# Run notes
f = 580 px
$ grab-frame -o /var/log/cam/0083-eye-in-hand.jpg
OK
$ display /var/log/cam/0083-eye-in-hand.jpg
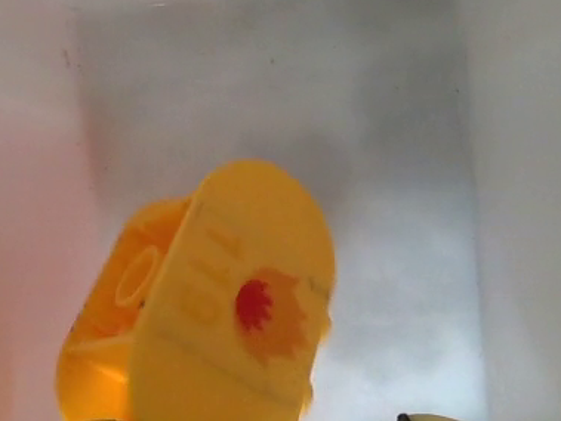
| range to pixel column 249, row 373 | 101 mm |
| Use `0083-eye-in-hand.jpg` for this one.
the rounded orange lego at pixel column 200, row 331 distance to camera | 95 mm |
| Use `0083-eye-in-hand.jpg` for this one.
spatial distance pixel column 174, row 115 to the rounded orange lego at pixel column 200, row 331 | 74 mm |
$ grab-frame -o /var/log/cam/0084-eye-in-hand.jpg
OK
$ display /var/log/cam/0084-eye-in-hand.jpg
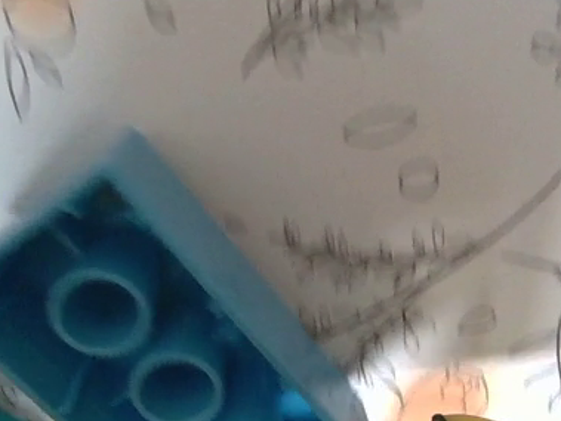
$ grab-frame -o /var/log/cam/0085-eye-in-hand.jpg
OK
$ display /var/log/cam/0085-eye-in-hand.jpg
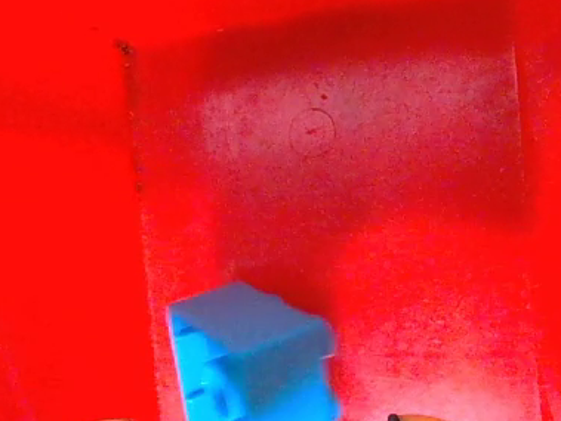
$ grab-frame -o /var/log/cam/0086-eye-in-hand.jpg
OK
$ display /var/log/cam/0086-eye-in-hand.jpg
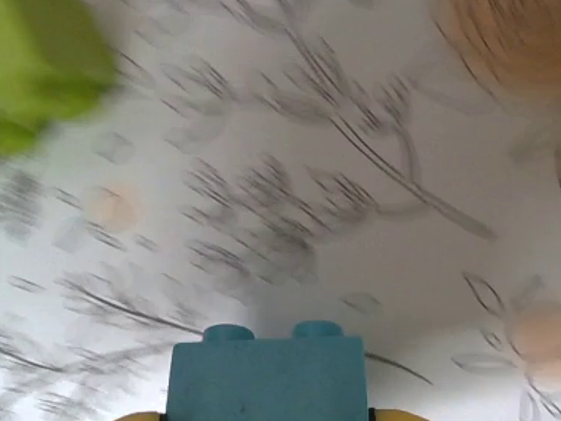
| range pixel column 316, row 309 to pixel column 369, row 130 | 38 mm |
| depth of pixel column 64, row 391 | 134 mm |
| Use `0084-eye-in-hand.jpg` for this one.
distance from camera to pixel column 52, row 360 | 79 mm |
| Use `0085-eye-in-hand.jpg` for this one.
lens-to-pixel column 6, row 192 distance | 106 mm |
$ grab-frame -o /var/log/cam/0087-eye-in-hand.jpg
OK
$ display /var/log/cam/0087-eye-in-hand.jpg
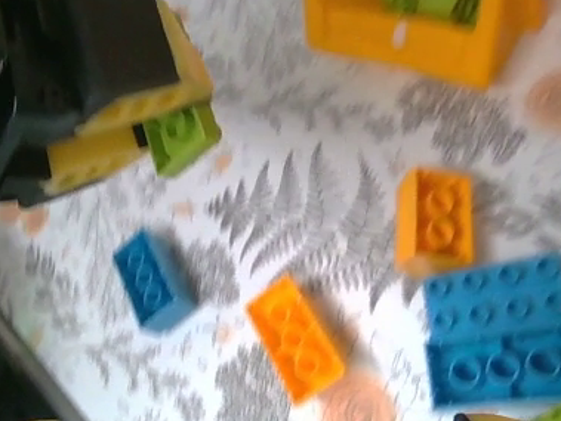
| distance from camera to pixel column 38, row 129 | 166 mm |
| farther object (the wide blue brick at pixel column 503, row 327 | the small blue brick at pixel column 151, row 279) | The small blue brick |
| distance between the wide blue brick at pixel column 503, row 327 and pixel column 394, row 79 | 170 mm |
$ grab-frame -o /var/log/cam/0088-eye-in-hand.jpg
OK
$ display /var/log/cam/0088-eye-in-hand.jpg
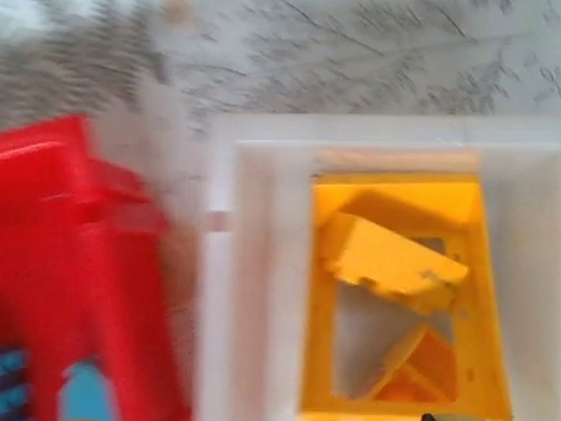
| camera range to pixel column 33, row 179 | 231 mm |
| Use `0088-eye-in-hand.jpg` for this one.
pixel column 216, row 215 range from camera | 185 mm |
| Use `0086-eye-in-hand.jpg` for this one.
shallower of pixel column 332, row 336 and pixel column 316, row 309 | Pixel column 332, row 336 |
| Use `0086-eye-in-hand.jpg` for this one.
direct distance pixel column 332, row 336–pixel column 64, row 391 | 75 mm |
